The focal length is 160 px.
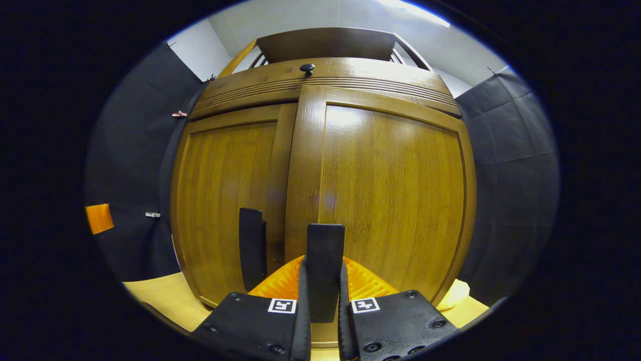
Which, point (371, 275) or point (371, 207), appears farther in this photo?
point (371, 207)

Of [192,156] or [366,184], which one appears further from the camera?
[192,156]

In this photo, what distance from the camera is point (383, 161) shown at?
0.577 feet

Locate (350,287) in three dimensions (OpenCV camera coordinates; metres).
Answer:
(0.018, 0.073, 0.080)

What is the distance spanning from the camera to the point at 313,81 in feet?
0.722

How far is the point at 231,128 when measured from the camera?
0.229 m

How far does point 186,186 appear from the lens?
0.228 m

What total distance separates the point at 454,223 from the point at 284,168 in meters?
0.260

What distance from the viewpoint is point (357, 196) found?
171mm

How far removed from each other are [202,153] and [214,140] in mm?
38

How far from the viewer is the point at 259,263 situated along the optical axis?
0.166m

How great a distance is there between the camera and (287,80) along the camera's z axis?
0.227 m

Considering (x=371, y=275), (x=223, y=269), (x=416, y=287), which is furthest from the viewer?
(x=223, y=269)

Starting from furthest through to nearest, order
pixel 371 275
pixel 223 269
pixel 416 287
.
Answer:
1. pixel 223 269
2. pixel 416 287
3. pixel 371 275

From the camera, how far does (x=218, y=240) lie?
0.209 m

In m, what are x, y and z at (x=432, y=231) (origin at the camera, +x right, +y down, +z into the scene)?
(0.149, 0.072, 0.168)

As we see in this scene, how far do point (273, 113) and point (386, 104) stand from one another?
0.168 meters

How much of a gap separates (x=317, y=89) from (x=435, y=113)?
0.605 ft

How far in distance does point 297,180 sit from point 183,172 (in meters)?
0.259

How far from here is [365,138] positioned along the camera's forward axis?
0.176 metres

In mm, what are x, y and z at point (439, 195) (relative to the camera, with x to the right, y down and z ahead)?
(160, 17, 173)

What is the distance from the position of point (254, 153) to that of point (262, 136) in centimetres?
3.1

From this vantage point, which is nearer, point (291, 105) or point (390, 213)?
point (390, 213)
